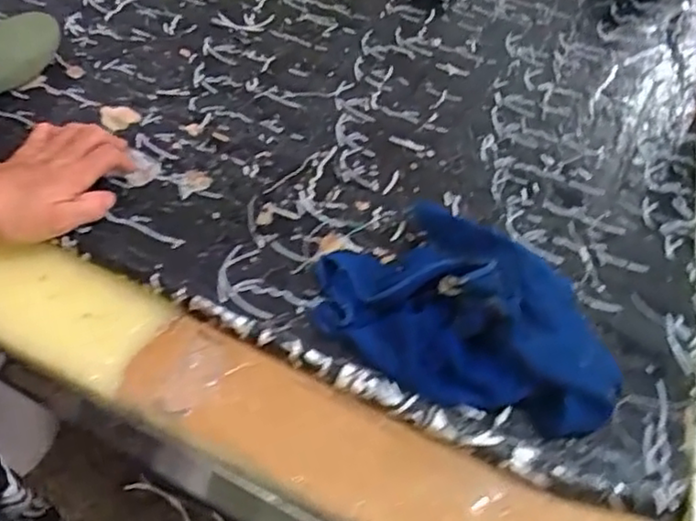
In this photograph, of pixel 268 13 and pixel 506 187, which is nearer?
pixel 506 187

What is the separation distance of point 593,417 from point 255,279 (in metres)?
0.242

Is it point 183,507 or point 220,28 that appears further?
point 183,507

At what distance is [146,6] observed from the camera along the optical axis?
730 millimetres

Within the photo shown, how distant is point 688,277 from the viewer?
22.19 inches

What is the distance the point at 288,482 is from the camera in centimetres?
41.8

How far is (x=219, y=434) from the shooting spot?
428 millimetres

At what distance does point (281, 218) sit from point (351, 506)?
0.228 metres

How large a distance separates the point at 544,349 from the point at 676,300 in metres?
0.167

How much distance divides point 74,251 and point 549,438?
14.04 inches

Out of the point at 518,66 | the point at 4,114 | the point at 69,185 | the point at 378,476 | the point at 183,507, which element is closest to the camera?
the point at 378,476

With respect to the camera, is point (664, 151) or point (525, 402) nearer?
point (525, 402)

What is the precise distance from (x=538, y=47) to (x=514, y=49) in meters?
0.029

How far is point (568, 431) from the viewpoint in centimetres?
44.6

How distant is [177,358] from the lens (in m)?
0.453

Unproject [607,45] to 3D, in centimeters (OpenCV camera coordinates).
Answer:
(29.7, -24.9, 79.3)

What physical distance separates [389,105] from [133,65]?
25.9cm

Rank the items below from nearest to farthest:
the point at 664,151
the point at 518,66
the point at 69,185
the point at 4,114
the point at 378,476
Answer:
the point at 378,476
the point at 69,185
the point at 4,114
the point at 664,151
the point at 518,66

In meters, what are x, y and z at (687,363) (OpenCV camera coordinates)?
(0.240, 0.072, 0.506)

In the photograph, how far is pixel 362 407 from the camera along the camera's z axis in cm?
45.5

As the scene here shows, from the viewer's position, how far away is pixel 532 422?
45.3cm

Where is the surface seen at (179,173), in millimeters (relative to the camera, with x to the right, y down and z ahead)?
(-142, -73, 553)

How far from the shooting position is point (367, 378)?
45.1cm
